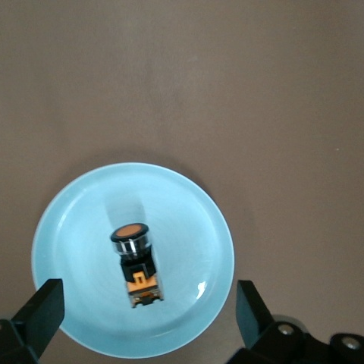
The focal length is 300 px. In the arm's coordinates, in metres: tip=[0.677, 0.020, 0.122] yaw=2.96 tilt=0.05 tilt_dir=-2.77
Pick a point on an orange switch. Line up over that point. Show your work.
Orange switch: at (134, 262)
Going straight down, the gripper lands at: (151, 249)
Error right in the picture: about -0.016 m
Error up in the picture: about -0.009 m
Picture right, in the arm's axes = (cos(yaw), sin(yaw)) = (cos(2.96), sin(2.96)) = (-0.984, 0.181)
Picture up, in the arm's axes = (-sin(yaw), cos(yaw)) = (-0.181, -0.984)
Move = error right * picture right + error up * picture up = -0.016 * (-0.984, 0.181) + (-0.009) * (-0.181, -0.984) = (0.017, 0.006) m
Goal = tip + move = (0.677, 0.020) + (0.017, 0.006) = (0.694, 0.026) m
Distance to move = sqrt(0.017^2 + 0.006^2) = 0.018 m
Already lined up (within 0.02 m)? 0.018 < 0.02, so yes
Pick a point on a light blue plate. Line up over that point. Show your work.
Light blue plate: at (75, 243)
Going straight down, the gripper lands at: (151, 249)
Error right in the picture: about -0.074 m
Error up in the picture: about 0.002 m
Picture right, in the arm's axes = (cos(yaw), sin(yaw)) = (cos(2.96), sin(2.96)) = (-0.984, 0.181)
Picture up, in the arm's axes = (-sin(yaw), cos(yaw)) = (-0.181, -0.984)
Move = error right * picture right + error up * picture up = -0.074 * (-0.984, 0.181) + 0.002 * (-0.181, -0.984) = (0.072, -0.015) m
Goal = tip + move = (0.677, 0.020) + (0.072, -0.015) = (0.749, 0.005) m
Distance to move = sqrt(0.072^2 + (-0.015)^2) = 0.074 m
Already lined up (within 0.02 m)? 0.074 >= 0.02, so no
